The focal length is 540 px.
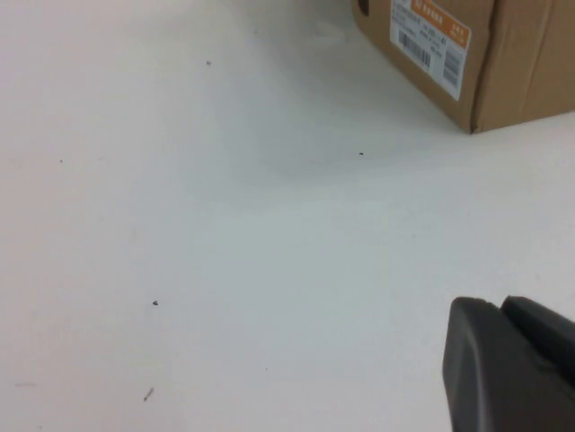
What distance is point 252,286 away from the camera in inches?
11.08

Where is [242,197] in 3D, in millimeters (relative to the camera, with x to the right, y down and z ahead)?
(-26, -19, 336)

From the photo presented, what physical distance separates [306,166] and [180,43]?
0.228 meters

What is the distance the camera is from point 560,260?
11.22 inches

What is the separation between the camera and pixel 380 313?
265 millimetres

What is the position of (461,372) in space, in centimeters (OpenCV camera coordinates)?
(3.2, 2.6, 10.1)

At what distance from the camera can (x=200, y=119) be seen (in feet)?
1.332

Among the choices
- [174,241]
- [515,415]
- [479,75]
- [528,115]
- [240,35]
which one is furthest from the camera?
[240,35]

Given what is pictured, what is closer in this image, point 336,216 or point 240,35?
point 336,216

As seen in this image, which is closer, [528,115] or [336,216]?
[336,216]

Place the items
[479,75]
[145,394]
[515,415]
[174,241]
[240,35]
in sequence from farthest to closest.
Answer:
1. [240,35]
2. [479,75]
3. [174,241]
4. [145,394]
5. [515,415]

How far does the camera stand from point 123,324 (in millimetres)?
268

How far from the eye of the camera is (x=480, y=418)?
7.6 cm

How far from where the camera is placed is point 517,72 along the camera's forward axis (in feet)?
1.131

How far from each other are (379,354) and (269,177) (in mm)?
146

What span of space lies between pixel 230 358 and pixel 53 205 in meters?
0.165

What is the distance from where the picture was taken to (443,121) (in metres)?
0.385

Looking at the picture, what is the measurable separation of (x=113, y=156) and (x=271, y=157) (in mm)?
109

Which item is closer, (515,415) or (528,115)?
(515,415)

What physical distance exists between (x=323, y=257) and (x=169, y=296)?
84mm

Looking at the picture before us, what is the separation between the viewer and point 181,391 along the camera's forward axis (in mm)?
239

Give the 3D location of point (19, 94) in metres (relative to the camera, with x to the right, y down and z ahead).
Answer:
(-0.216, -0.108, 0.448)

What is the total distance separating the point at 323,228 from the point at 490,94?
0.143m
